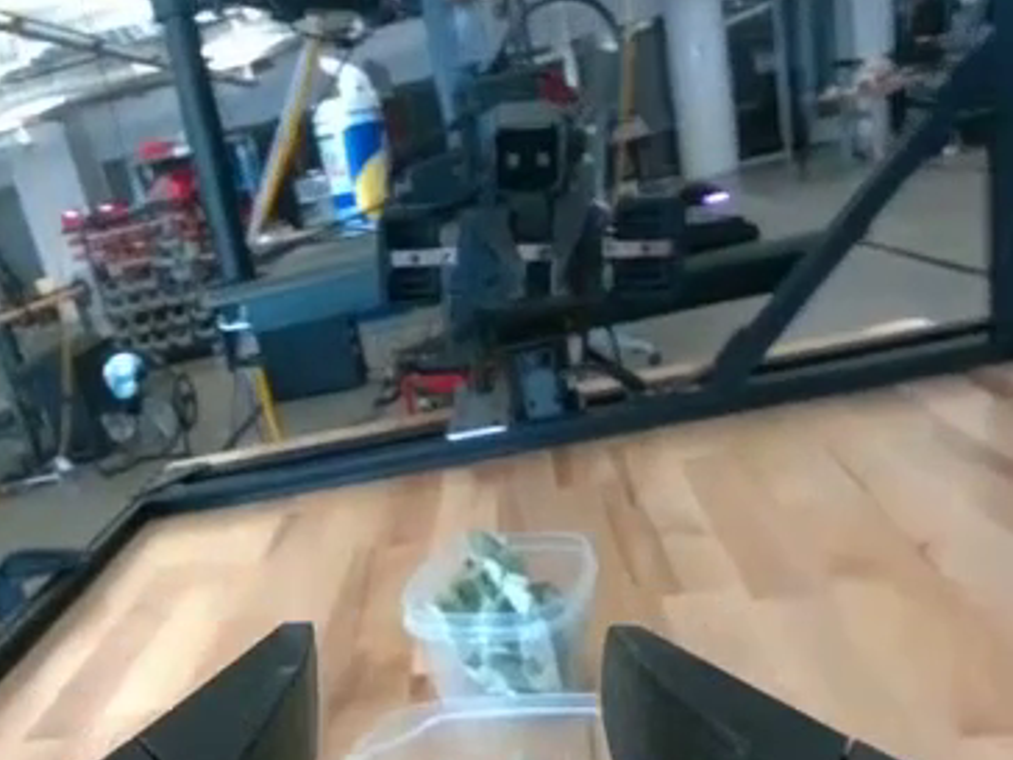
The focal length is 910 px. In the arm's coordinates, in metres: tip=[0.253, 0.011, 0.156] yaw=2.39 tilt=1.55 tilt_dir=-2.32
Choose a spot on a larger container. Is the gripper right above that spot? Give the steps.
Larger container: at (549, 722)
Spot straight below the gripper: below the picture
Gap right in the picture ≈ 0.019 m
Gap up in the picture ≈ 0.167 m
Picture right, in the arm's axes = (cos(yaw), sin(yaw)) = (cos(2.39), sin(2.39)) = (-0.731, 0.683)
Picture up, in the arm's axes = (-sin(yaw), cos(yaw)) = (-0.683, -0.731)
Move = gap right × picture right + gap up × picture up = 0.019 × (-0.731, 0.683) + 0.167 × (-0.683, -0.731) = (-0.128, -0.109) m
Goal = tip + move = (0.253, 0.011) + (-0.128, -0.109) = (0.125, -0.098) m
Distance to move = √((-0.128)² + (-0.109)²) = 0.168 m
Lined up (within 0.02 m)? 0.168 ≥ 0.02, so no
